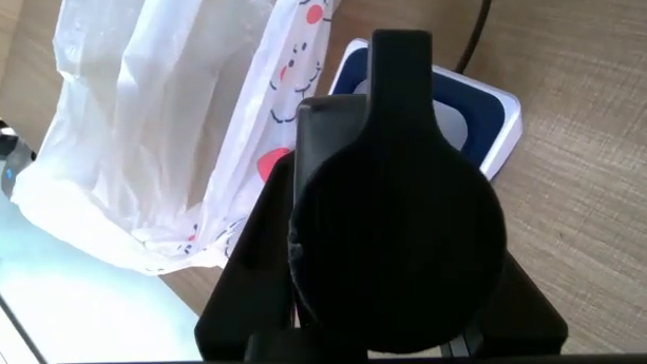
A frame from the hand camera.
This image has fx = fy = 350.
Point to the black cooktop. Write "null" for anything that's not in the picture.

null

distance from camera to the bag @ [143, 130], in inches? Digits only. Write "null" for anything that's not in the picture.

12

